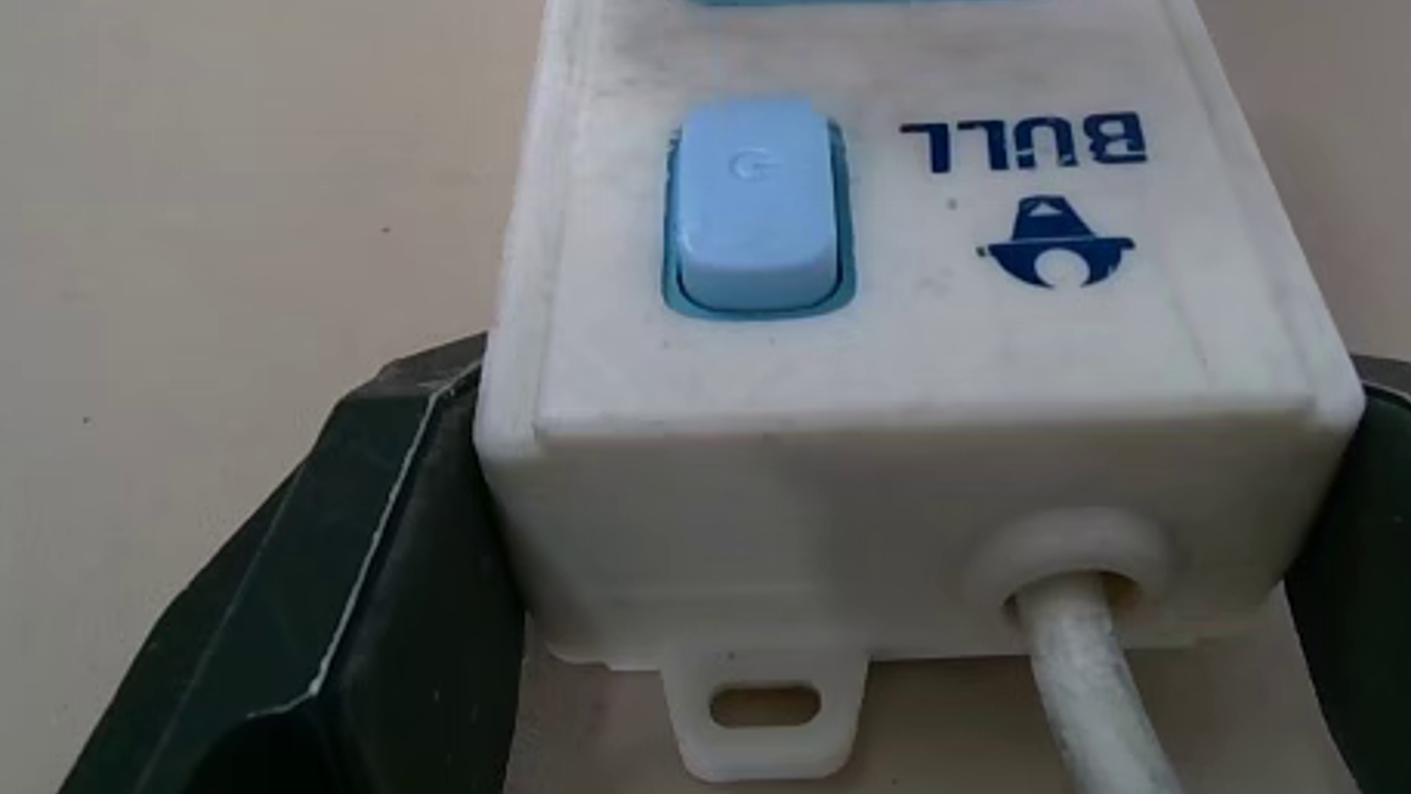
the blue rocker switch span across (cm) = 1
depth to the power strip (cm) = 8
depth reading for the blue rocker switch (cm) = 8
